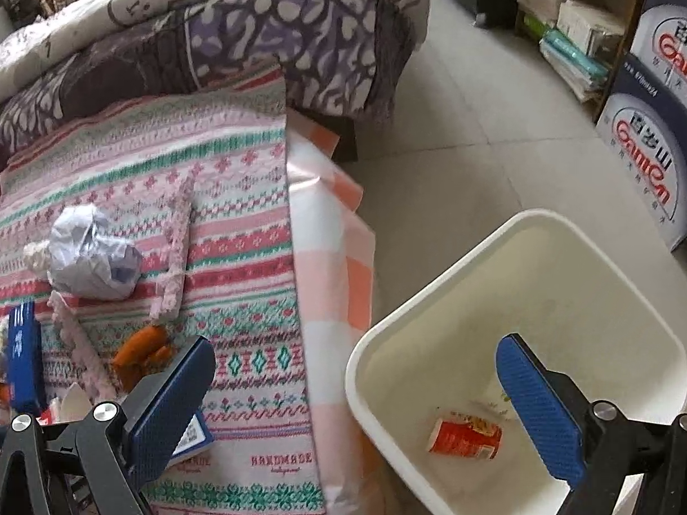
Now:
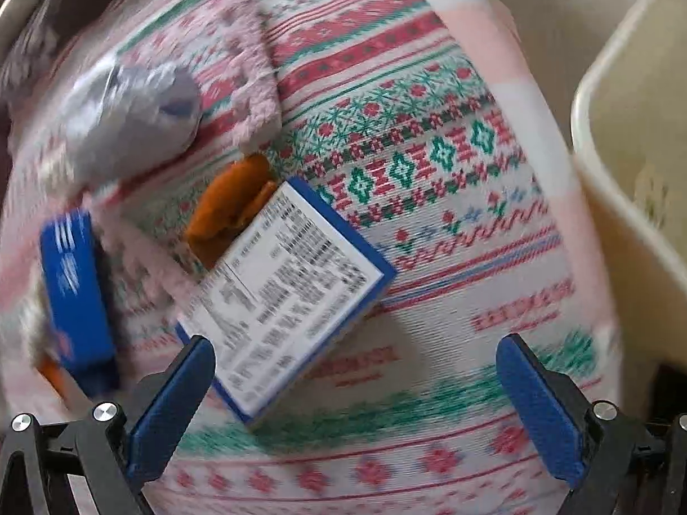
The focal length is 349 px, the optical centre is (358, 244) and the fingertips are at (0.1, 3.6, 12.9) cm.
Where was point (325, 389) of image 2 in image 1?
[172, 469]
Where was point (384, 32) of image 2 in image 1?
[256, 263]
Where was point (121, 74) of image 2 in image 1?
[94, 232]
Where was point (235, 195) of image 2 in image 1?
[144, 346]
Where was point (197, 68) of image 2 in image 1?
[146, 234]
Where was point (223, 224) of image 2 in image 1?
[135, 361]
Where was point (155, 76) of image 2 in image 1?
[114, 245]
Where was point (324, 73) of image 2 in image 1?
[212, 283]
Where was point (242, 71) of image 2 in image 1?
[167, 260]
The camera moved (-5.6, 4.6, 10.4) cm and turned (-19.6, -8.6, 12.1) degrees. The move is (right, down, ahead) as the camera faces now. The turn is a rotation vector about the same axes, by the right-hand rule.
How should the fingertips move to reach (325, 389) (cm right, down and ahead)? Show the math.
Match in image 1: (172, 469)
Lens distortion: too large to triangulate
Depth by eye: about 13.3 cm
Right of the camera: about -1.3 cm
Down from the camera: about 5.9 cm
Offset = (right, down, depth) - fingertips = (-1.3, 5.9, 13.3) - (0.1, 3.6, 12.9) = (-1.4, 2.3, 0.4) cm
Would the fingertips close on that exact spot? no
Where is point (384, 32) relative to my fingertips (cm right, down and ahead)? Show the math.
Match in image 1: (256, 263)
Lens distortion: too large to triangulate
Depth by eye: about 15.2 cm
Right of the camera: about 1.3 cm
Down from the camera: about -10.6 cm
Offset = (right, down, depth) - fingertips = (1.3, -10.6, 15.2) - (0.1, 3.6, 12.9) = (1.2, -14.2, 2.3) cm
Would the fingertips close on that exact spot? no
